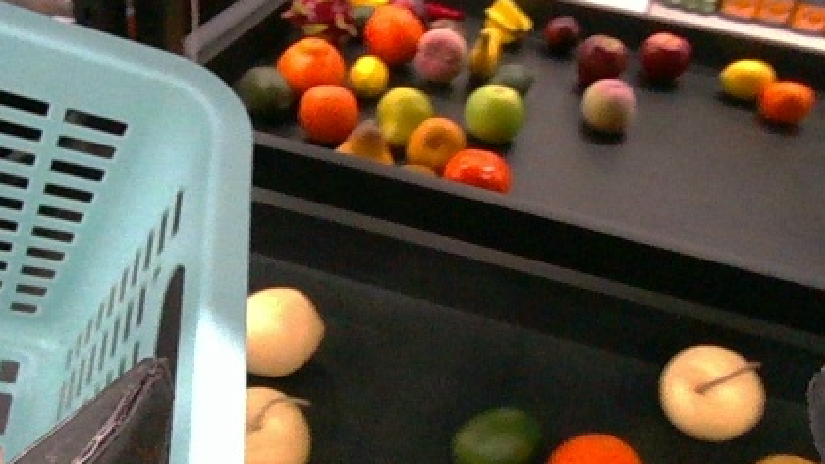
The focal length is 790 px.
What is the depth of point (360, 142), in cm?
100.4
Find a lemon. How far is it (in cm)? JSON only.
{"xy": [745, 77], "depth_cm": 136.1}
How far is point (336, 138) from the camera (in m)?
1.086
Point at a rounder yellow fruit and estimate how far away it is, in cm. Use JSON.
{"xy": [283, 317], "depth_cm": 68.9}
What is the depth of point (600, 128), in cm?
120.1
